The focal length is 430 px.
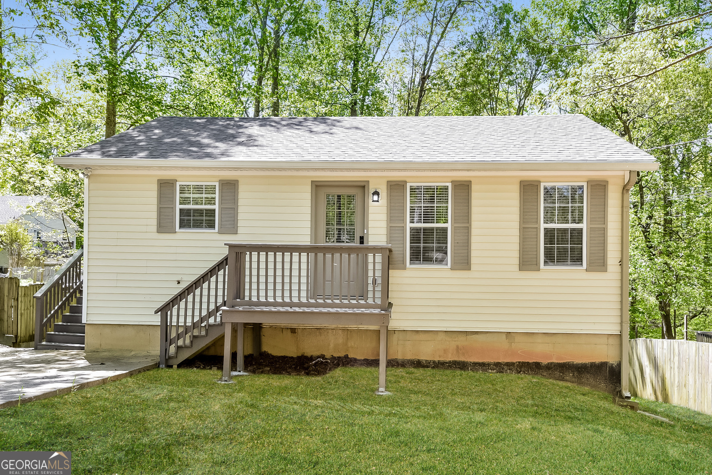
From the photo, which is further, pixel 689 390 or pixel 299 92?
pixel 299 92

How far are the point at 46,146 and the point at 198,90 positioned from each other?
580 cm

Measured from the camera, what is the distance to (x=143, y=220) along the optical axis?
7172mm

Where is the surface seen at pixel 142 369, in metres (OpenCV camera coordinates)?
(-3.05, 1.89, 6.16)

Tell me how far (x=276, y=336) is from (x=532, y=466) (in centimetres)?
466

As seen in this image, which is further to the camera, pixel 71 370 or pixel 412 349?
pixel 412 349

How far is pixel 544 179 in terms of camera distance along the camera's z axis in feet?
22.5

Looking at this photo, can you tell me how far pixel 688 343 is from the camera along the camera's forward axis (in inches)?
289

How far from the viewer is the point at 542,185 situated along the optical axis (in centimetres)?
688

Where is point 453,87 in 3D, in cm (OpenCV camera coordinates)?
(433, -663, 1906)

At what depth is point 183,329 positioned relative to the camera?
6867 millimetres

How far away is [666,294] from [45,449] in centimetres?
1606

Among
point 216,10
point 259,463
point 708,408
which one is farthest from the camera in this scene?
point 216,10

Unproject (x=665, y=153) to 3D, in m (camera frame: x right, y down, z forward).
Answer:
(10.24, -2.76, 14.21)

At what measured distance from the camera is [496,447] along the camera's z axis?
4.23 meters

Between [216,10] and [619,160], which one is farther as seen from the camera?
[216,10]

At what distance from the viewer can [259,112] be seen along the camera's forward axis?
18672 mm

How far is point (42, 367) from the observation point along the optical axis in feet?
20.0

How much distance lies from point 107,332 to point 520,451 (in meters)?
6.57

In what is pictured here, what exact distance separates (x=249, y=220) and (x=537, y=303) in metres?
4.87

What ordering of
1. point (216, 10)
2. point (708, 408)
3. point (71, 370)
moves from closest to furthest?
point (71, 370) < point (708, 408) < point (216, 10)

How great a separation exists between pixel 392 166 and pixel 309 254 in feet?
6.27

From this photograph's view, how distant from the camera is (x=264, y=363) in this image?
277 inches
